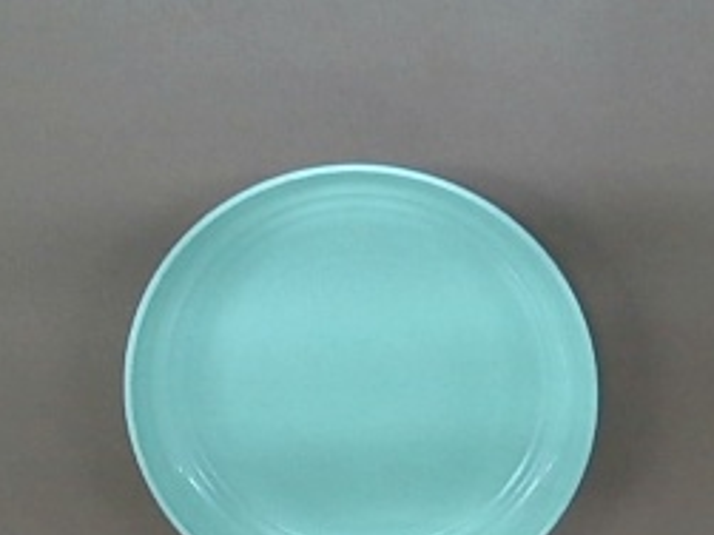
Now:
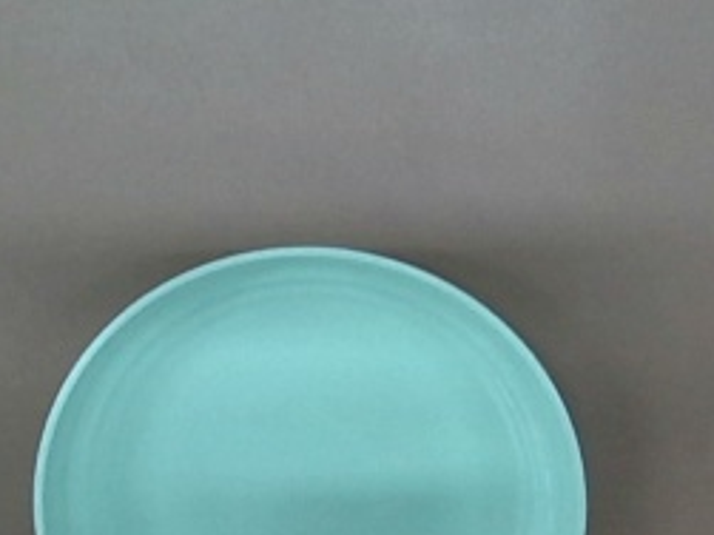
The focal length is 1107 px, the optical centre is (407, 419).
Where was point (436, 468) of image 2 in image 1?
[467, 359]
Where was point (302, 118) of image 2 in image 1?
[341, 54]
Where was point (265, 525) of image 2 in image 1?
[320, 412]
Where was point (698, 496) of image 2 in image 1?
[700, 380]
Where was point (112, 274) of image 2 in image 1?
[183, 197]
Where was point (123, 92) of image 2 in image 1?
[187, 38]
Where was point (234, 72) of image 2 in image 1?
[281, 16]
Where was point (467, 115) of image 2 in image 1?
[485, 46]
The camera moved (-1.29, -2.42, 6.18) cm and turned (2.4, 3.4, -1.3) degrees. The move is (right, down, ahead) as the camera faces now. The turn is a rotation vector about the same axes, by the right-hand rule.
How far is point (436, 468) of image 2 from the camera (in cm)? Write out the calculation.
In image 1: (467, 359)
Lens distortion: small
Without the rotation = (467, 359) rotated by (-2.4, -3.4, 1.3) degrees = (402, 406)
Parallax in y = 406 - 468 = -62 px
Pixels from centre = 406 - 419 = -13 px
Depth = (focal length * move down - pixels from centre * move ahead) / parallax = (1107 * (-2.42) - (-13) * 6.18) / (-62) = (-2678.94 - (-80.34)) / (-62) = -2598.6 / (-62) = 41.9 cm
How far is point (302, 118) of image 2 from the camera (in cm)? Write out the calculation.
In image 1: (341, 54)
Lens distortion: small
Without the rotation = (341, 54) rotated by (-2.4, -3.4, 1.3) degrees = (284, 101)
Parallax in x = 284 - 302 = -18 px
Pixels from centre = 284 - 407 = -123 px
Depth = (focal length * move right - pixels from centre * move ahead) / parallax = (1107 * (-1.29) - (-123) * 6.18) / (-18) = (-1428.03 - (-760.14)) / (-18) = -667.89 / (-18) = 37.1 cm
